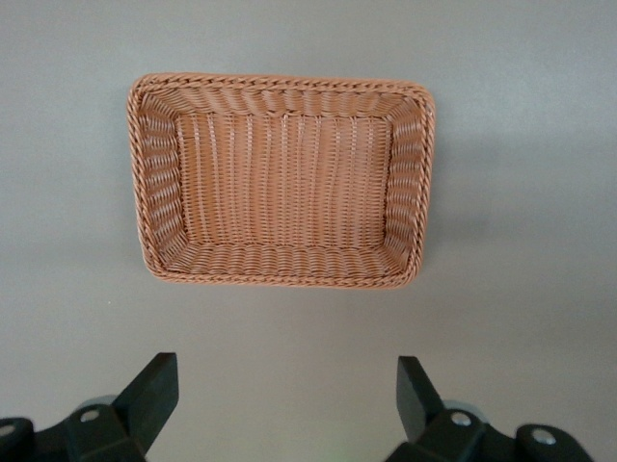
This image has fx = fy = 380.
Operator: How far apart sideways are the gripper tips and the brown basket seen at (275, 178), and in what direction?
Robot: left by 3.8 centimetres
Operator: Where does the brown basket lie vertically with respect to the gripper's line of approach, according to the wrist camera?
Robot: up by 10.7 centimetres
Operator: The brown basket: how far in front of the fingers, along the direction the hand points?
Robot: 33.6 centimetres
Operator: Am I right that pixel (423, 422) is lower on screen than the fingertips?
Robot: yes
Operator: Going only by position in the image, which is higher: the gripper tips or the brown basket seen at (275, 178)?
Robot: the brown basket seen at (275, 178)
